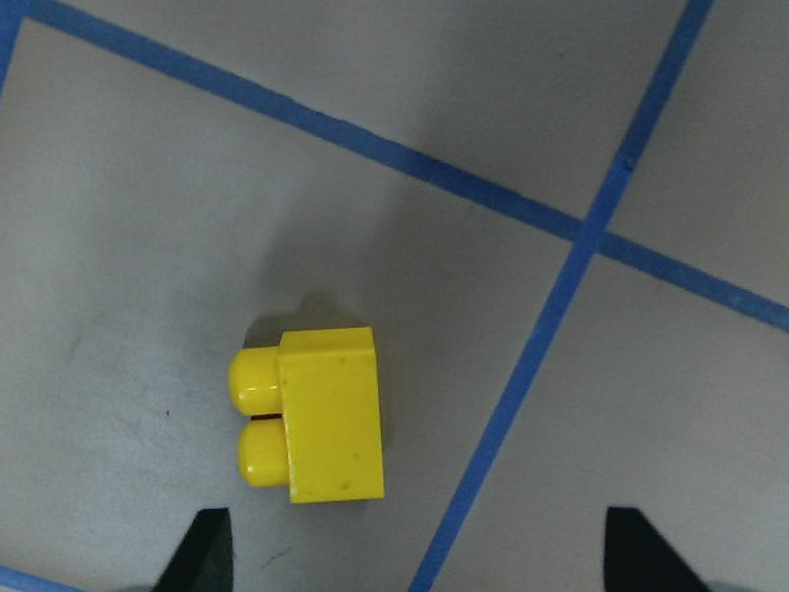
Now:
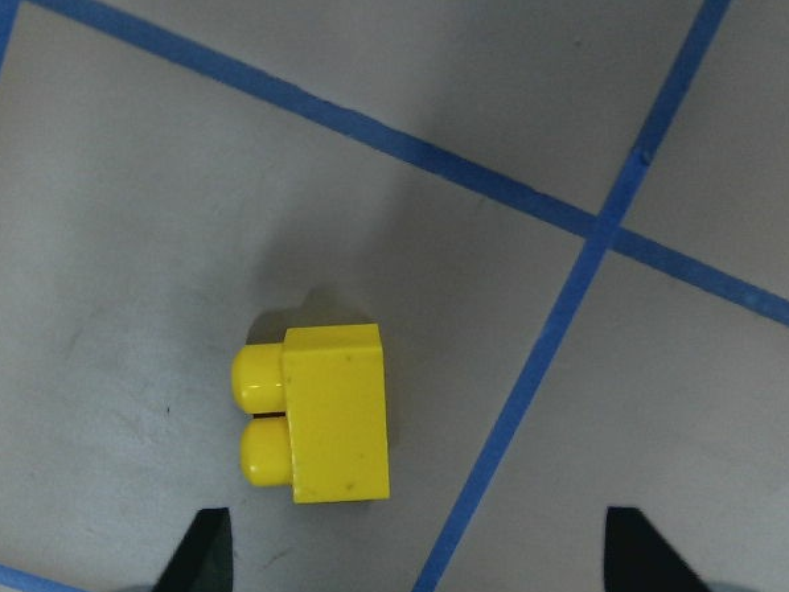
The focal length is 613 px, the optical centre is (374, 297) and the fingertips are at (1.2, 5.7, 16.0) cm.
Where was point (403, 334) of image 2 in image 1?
[396, 337]
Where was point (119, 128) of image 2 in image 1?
[118, 141]
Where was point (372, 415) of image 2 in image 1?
[364, 413]
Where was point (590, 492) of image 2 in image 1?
[584, 491]
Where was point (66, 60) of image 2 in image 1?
[66, 75]
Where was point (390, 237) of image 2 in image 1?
[382, 244]
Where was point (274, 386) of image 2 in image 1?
[270, 388]
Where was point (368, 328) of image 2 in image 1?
[361, 331]
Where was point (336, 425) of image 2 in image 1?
[331, 423]
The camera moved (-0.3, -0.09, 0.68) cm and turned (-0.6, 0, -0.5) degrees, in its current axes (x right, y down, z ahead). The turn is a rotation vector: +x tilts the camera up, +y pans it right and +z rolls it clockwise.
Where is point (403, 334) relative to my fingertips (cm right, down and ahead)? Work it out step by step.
Match in image 1: (396, 337)
Lens distortion: small
Without the rotation = (396, 337) rotated by (0.6, 0, 0.5) degrees = (396, 331)
Disparity in x = 396 - 403 = -7 px, too small to triangulate
Depth by eye ~ 25.6 cm
Right of the camera = (x - centre x) * depth / focal length = (403 - 374) * 25.6 / 613 = 1.2 cm
Down from the camera = (y - centre y) * depth / focal length = (334 - 297) * 25.6 / 613 = 1.5 cm
Offset = (right, down, depth) - fingertips = (1.2, 1.5, 25.6) - (1.2, 5.7, 16.0) = (0.0, -4.2, 9.6) cm
Between the fingers? no
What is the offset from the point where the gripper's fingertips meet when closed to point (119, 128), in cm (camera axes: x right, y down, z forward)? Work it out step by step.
Match in image 1: (118, 141)
Lens distortion: small
Without the rotation = (118, 141) rotated by (0.6, 0, 0.5) degrees = (119, 132)
Disparity in y = 132 - 128 = 4 px, too small to triangulate
Depth by eye ~ 22.9 cm
Right of the camera = (x - centre x) * depth / focal length = (119 - 374) * 22.9 / 613 = -9.5 cm
Down from the camera = (y - centre y) * depth / focal length = (128 - 297) * 22.9 / 613 = -6.3 cm
Offset = (right, down, depth) - fingertips = (-9.5, -6.3, 22.9) - (1.2, 5.7, 16.0) = (-10.7, -12.0, 6.9) cm
Between the fingers? no
